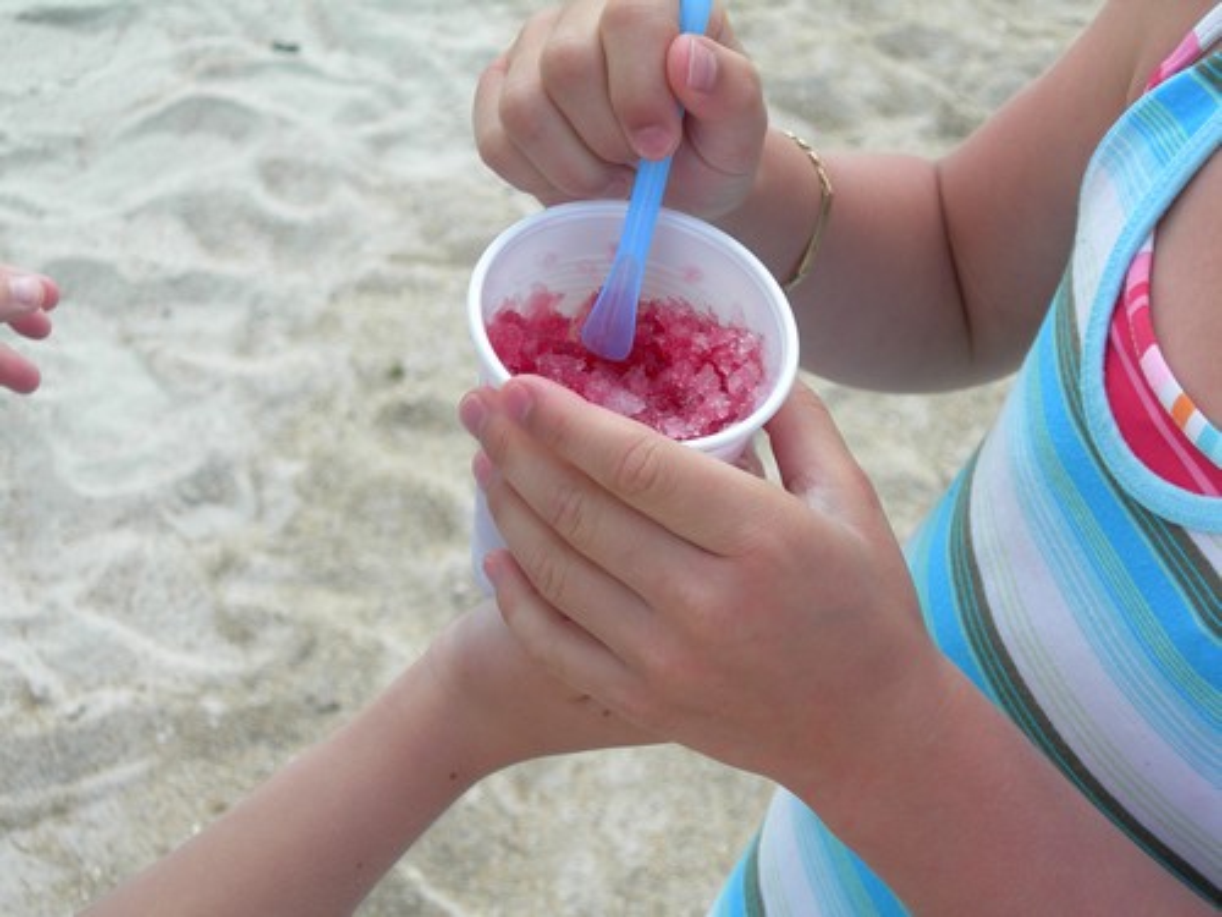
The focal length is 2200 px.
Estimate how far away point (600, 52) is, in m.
0.49
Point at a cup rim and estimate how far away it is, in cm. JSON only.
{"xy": [680, 223], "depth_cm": 49.9}
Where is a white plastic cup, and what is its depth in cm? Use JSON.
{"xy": [668, 275], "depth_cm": 51.0}
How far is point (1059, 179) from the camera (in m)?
0.56
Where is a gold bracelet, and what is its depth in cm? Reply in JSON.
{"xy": [819, 218], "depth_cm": 57.0}
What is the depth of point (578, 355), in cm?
50.7
